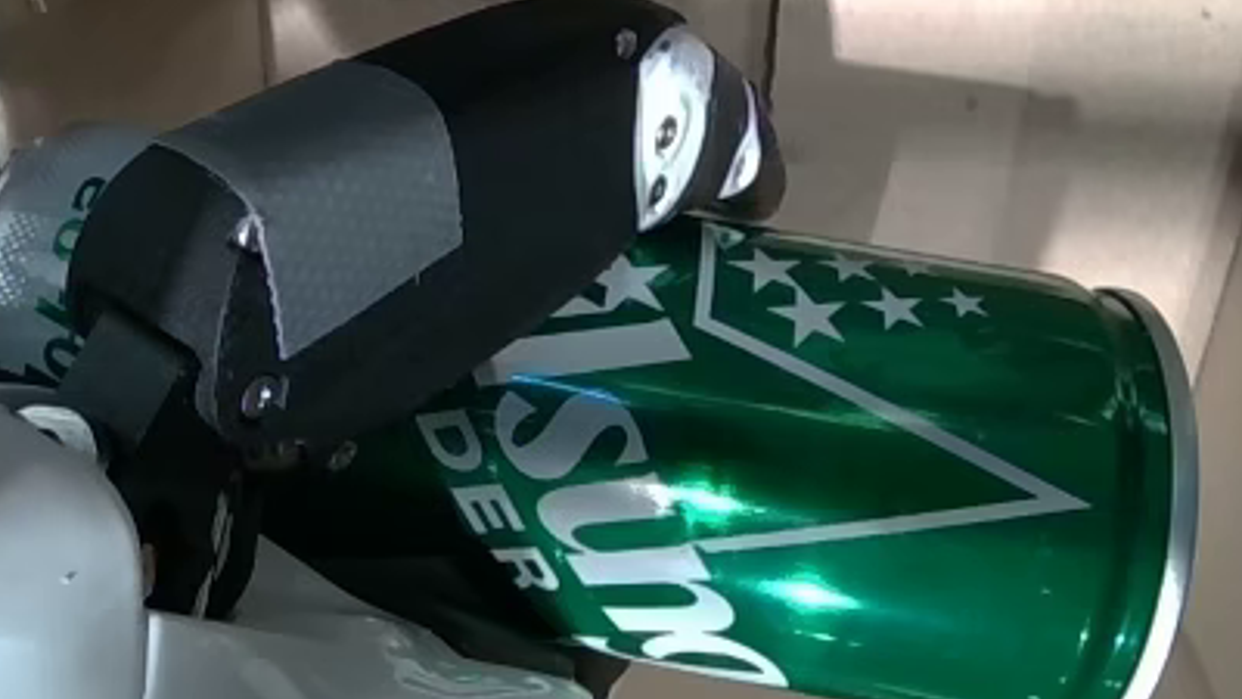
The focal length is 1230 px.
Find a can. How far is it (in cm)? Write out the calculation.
Pixel: (877, 476)
Endpoints: (741, 677), (830, 242)
Size in the image = √((830 − 741)² + (677 − 242)²) = 444 px
True size ≈ 4.7 cm
Depth = focal length × true size / size in the image = 1230 × 4.7 / 444 = 13.0 cm
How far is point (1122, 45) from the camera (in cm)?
23.9
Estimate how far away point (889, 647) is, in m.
0.12
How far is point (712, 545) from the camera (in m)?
0.12
